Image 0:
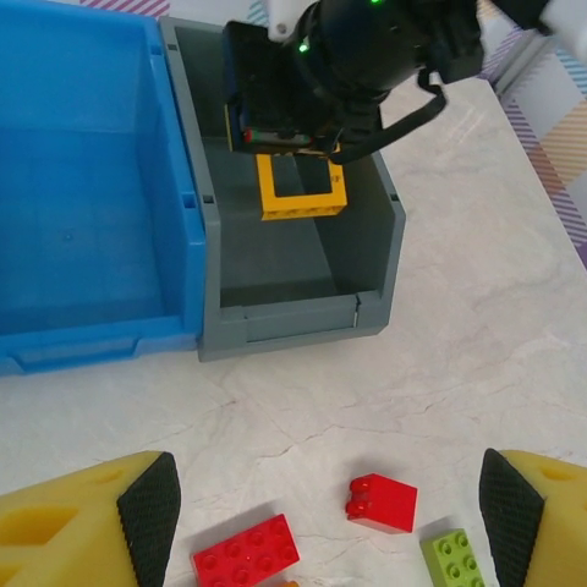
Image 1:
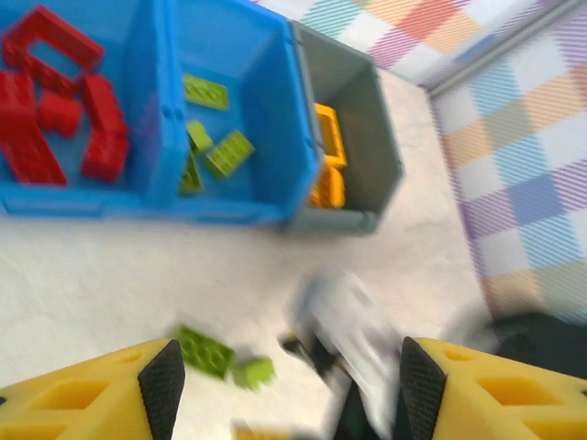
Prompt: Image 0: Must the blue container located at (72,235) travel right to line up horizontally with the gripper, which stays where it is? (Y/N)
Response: Y.

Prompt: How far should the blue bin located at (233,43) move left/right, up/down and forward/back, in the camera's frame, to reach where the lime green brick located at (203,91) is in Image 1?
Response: Left by 38 millimetres, down by 59 millimetres, forward by 5 millimetres.

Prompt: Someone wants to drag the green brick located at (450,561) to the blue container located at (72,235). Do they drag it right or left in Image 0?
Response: Left.

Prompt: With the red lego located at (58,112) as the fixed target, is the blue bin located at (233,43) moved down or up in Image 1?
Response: Down.

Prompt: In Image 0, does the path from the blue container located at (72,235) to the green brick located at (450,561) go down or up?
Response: Down.

